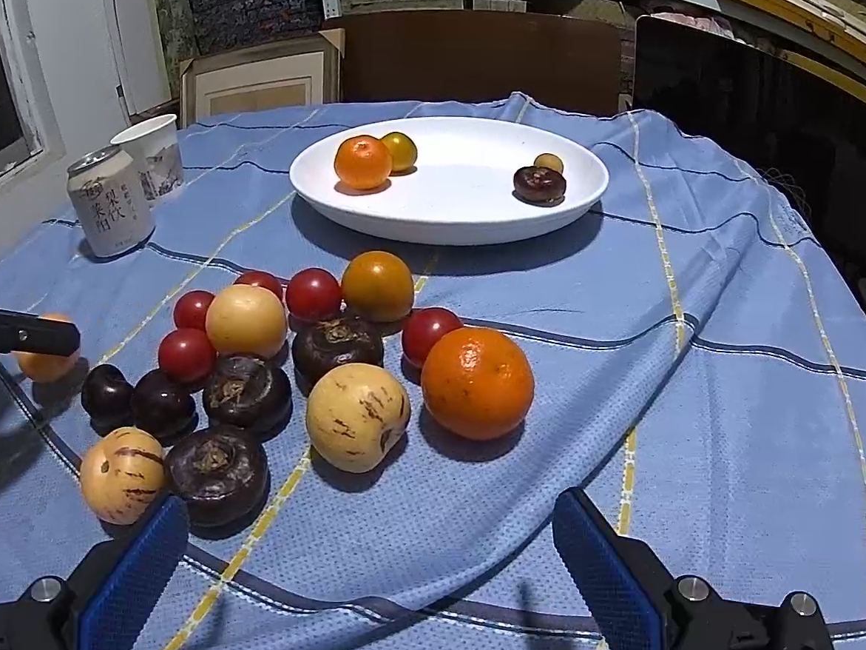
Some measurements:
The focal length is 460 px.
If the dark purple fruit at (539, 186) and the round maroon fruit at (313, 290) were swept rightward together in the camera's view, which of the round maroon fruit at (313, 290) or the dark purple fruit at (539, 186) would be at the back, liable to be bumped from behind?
the round maroon fruit

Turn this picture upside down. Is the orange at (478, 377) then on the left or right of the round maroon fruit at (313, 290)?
left

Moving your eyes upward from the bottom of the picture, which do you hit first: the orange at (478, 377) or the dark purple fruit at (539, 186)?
the orange

